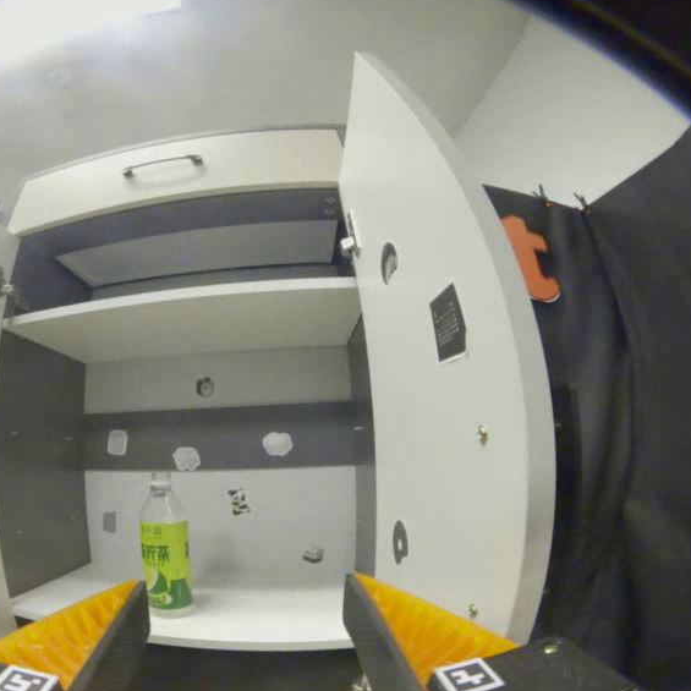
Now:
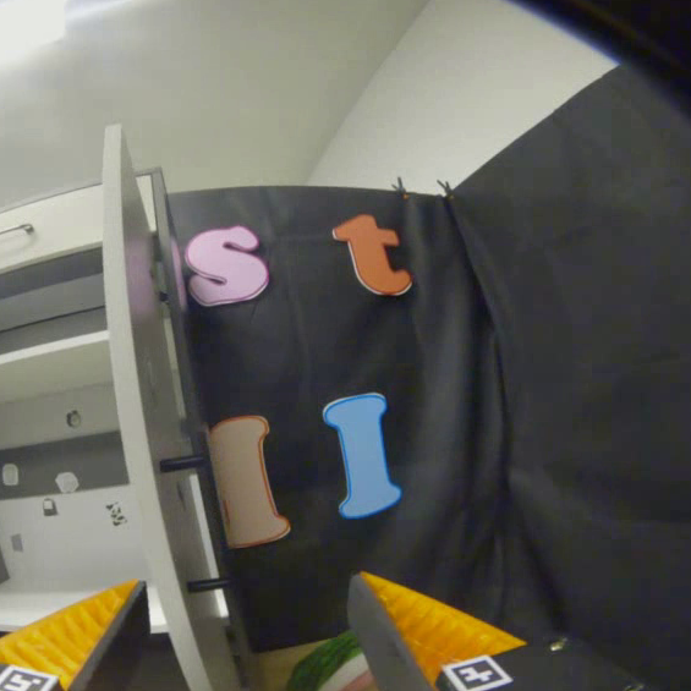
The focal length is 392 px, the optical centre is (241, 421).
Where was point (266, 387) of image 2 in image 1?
hidden
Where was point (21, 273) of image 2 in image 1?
[180, 206]
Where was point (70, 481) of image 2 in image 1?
[190, 457]
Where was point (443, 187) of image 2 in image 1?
[579, 201]
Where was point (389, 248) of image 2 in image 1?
[539, 254]
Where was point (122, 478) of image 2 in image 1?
[254, 461]
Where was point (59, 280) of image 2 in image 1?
[221, 223]
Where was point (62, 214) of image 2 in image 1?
[238, 151]
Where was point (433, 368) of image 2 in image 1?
[575, 383]
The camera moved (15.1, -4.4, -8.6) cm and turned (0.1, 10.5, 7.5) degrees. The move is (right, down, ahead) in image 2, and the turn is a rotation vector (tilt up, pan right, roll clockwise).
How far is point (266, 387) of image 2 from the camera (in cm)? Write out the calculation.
Same point in image 1: hidden, so can't triangulate
Estimated depth ≈ 84.8 cm
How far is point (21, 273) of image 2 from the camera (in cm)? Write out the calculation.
Same point in image 1: (180, 206)
Lens distortion: too large to triangulate
Estimated depth ≈ 52.3 cm
